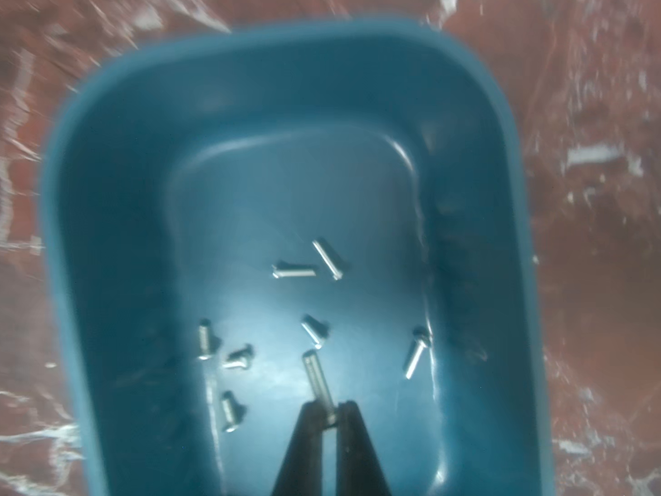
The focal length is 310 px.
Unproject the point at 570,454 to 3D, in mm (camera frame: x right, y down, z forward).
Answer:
(151, 121, 196)

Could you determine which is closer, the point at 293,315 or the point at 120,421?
the point at 120,421

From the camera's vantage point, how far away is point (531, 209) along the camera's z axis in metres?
0.182

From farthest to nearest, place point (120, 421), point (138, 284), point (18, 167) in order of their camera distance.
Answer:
point (18, 167) > point (138, 284) > point (120, 421)

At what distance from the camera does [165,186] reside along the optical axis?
15.7cm

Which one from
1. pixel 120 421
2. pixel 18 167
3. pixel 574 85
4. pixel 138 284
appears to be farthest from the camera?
pixel 574 85

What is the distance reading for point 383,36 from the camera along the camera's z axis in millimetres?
105

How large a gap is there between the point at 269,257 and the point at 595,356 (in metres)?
0.208

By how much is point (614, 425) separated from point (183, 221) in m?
0.286

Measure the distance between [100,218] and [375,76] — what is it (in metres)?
0.122

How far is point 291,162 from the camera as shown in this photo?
0.166m

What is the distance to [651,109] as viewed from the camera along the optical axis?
7.23 inches

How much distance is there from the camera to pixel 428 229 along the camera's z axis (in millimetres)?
170

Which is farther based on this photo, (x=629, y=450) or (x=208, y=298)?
(x=629, y=450)

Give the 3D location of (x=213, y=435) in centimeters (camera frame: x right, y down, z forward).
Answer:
(-6.5, 9.7, 17.1)

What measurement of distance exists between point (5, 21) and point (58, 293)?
154 millimetres

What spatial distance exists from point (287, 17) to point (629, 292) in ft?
0.833

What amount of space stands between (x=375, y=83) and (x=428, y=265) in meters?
0.093

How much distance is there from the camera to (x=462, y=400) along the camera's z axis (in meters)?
0.168

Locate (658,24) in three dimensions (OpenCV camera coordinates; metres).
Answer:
(0.194, -0.123, 0.180)

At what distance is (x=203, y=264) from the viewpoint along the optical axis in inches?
6.50

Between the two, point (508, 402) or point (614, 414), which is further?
point (614, 414)

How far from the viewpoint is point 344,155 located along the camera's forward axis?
16.7 centimetres
